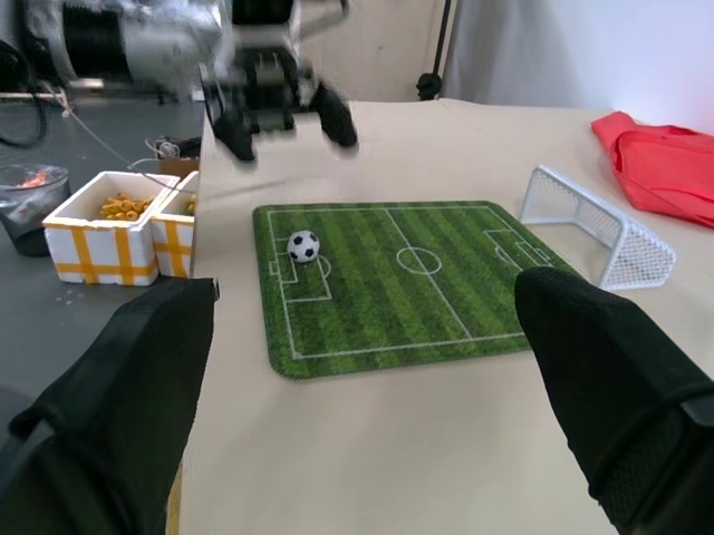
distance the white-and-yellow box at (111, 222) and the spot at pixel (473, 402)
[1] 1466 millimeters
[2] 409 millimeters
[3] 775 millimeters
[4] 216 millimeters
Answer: [1]
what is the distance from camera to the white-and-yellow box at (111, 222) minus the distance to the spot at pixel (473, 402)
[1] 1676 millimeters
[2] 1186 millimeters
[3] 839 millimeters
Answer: [2]
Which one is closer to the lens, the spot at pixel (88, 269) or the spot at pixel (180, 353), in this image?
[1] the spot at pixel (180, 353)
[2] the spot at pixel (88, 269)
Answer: [1]
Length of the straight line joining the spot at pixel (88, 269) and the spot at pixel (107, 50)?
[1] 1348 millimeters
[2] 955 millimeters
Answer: [1]
